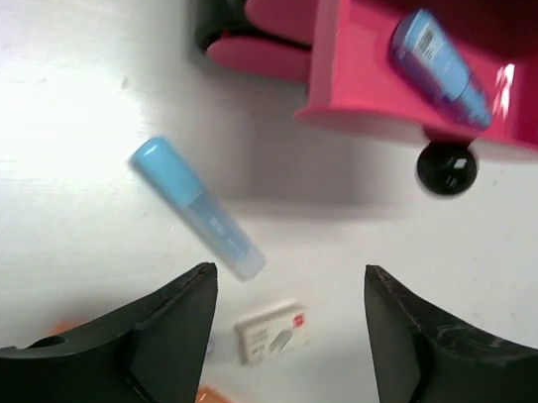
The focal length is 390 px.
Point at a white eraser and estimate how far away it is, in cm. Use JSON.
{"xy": [273, 332], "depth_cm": 29.3}
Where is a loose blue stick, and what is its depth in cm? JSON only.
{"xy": [196, 208], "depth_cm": 25.9}
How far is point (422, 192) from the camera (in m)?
0.404
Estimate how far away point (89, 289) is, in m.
0.238
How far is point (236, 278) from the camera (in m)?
0.292
